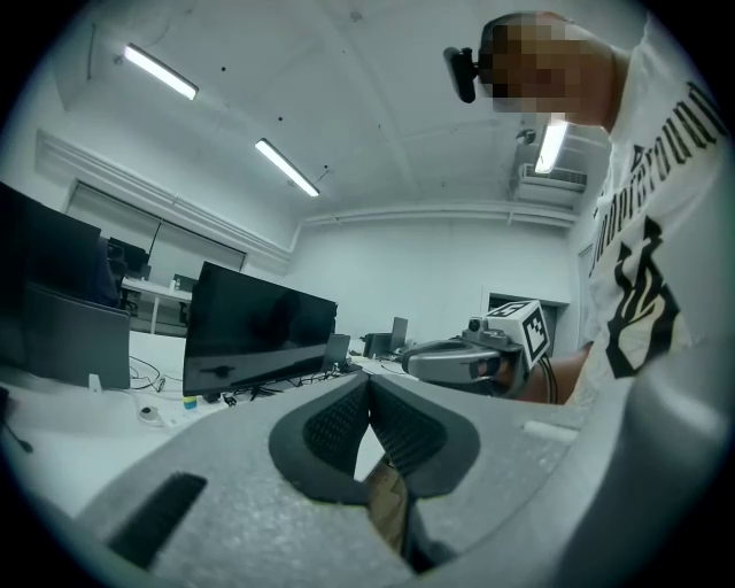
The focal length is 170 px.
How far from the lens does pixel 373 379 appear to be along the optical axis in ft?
0.33

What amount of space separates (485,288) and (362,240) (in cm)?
221.5

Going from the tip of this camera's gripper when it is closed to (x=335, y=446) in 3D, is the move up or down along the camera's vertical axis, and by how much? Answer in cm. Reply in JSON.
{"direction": "down", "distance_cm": 2.1}

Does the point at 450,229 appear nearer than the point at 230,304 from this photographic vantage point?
No

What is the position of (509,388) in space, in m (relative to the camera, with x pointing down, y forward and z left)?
(0.116, 0.154, -0.167)

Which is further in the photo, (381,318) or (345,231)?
(345,231)

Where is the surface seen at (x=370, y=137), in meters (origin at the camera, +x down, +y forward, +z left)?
(-2.128, 1.939, -0.042)

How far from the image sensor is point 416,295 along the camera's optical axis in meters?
2.56

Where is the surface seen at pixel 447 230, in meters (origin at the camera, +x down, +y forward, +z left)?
(-0.974, 2.566, -1.286)

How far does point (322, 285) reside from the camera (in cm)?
334.8

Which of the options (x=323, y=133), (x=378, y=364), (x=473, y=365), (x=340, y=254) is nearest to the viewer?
(x=473, y=365)

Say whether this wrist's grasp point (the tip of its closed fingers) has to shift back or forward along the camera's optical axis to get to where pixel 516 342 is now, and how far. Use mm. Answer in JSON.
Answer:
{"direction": "forward", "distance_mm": 52}

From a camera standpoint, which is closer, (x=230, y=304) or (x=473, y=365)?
(x=473, y=365)

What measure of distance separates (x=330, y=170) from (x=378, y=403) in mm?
3422

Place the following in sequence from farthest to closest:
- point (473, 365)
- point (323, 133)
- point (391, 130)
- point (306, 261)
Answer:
point (306, 261) > point (323, 133) > point (391, 130) > point (473, 365)

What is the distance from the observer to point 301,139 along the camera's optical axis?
6.698ft

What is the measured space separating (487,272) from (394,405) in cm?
272.6

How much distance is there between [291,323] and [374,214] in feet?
8.97

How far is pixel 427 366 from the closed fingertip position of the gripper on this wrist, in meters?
0.08

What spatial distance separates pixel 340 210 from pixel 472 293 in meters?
2.93

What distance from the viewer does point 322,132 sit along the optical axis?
6.331 ft

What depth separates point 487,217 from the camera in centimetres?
204.0

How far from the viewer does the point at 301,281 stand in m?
3.61

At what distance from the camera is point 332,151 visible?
224.7 cm

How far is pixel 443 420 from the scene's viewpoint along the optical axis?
5.2 centimetres

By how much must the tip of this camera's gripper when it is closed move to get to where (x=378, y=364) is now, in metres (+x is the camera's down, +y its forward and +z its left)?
(0.617, 1.384, -0.092)

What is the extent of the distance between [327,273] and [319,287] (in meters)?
0.32
